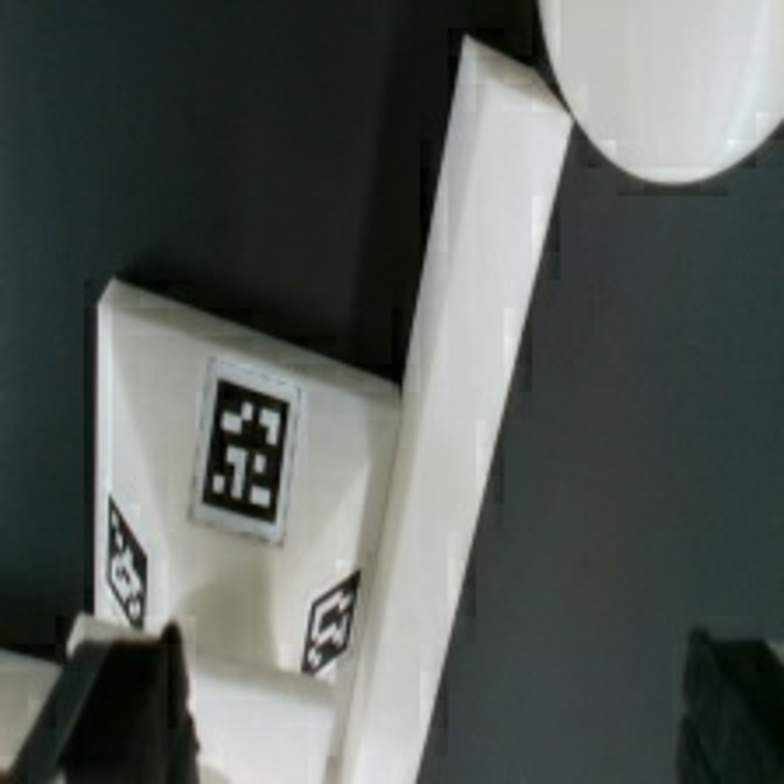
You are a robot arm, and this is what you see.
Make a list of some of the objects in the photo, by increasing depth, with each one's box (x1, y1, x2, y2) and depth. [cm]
white rounded object: [539, 0, 784, 182]; 10.9 cm
long white bar: [66, 616, 336, 784]; 12.0 cm
long white bar: [336, 38, 570, 784]; 12.3 cm
white block with markers: [94, 42, 570, 784]; 15.7 cm
long white bar: [0, 651, 60, 770]; 18.9 cm

